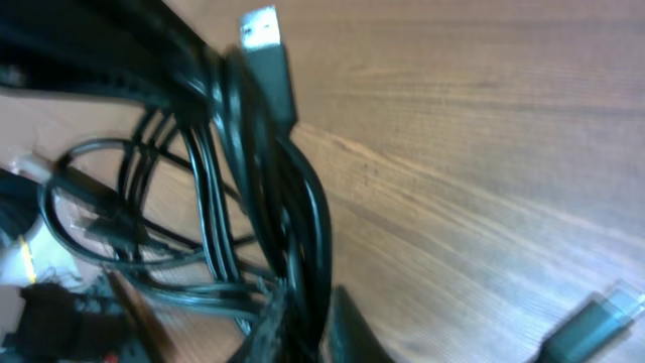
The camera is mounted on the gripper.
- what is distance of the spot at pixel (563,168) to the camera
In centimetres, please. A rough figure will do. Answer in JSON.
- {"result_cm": 29}
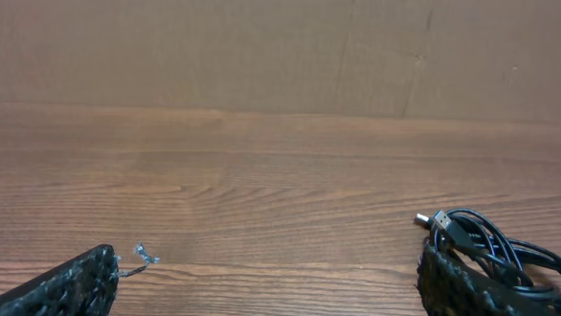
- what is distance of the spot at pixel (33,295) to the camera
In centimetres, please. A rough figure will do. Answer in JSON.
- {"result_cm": 6}
